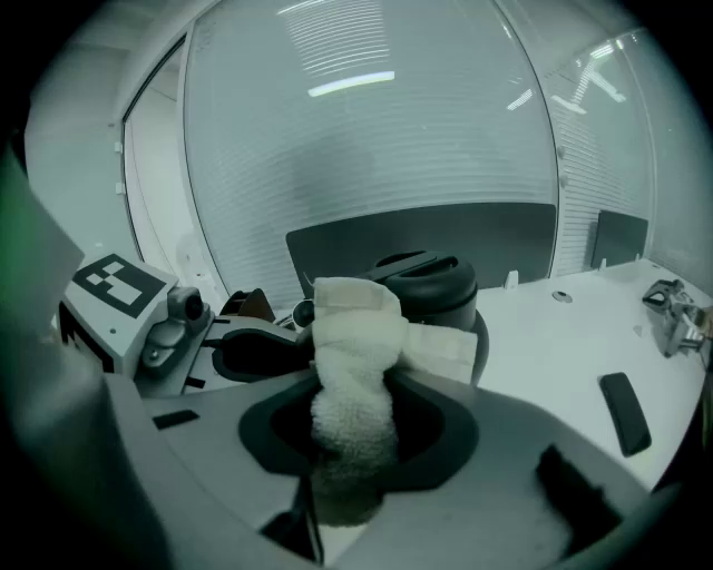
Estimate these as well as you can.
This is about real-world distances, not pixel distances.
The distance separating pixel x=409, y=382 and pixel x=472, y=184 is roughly 21 inches.
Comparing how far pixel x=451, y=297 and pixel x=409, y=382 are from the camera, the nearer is pixel x=409, y=382.
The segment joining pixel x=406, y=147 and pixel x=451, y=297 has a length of 18 inches.
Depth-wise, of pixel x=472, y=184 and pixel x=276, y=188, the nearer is pixel x=472, y=184.
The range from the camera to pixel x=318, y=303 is 4 inches.
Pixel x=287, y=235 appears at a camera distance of 17 inches.
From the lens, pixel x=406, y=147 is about 14 inches away.
